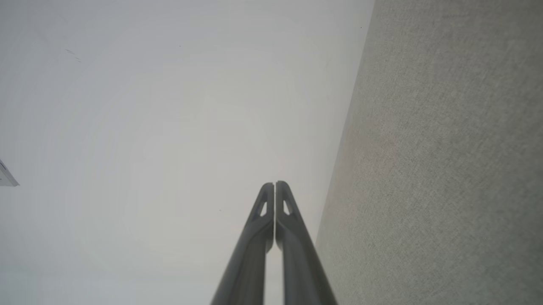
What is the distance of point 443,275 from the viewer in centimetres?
15.8

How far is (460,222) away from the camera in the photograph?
0.478 feet

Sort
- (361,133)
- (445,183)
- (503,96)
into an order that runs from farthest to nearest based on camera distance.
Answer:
(361,133) > (445,183) > (503,96)

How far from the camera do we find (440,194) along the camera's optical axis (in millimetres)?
163

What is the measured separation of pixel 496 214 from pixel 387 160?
12.2cm

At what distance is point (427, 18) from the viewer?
0.183 meters

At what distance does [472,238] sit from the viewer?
0.446 feet

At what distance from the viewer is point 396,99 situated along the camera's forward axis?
0.745ft

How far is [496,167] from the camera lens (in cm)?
12.2

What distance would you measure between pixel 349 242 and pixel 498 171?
25.6 centimetres

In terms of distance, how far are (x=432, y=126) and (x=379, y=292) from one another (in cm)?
20.2

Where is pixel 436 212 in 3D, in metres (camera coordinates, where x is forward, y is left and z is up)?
(0.167, -0.136, -0.050)

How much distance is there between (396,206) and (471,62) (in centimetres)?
14.5

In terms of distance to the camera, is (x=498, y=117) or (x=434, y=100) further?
(x=434, y=100)

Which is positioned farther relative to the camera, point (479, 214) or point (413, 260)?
point (413, 260)

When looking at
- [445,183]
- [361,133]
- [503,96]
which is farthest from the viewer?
[361,133]

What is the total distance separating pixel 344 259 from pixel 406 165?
0.232 m

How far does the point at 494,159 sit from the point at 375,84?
0.610 feet

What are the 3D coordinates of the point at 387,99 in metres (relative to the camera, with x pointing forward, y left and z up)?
(0.247, -0.141, 0.062)

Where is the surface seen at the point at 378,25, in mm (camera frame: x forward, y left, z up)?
(288, -152, 178)

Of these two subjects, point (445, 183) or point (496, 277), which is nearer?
point (496, 277)

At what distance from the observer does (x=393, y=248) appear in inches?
8.67

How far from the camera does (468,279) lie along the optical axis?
137 millimetres
